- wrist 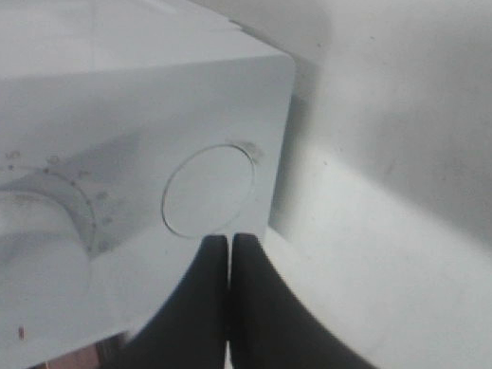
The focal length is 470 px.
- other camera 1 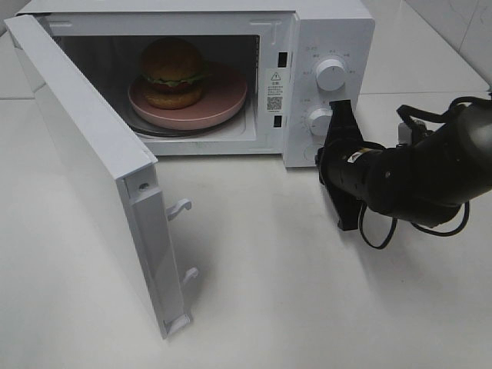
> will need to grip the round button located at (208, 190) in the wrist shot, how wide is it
Around 1.4 in
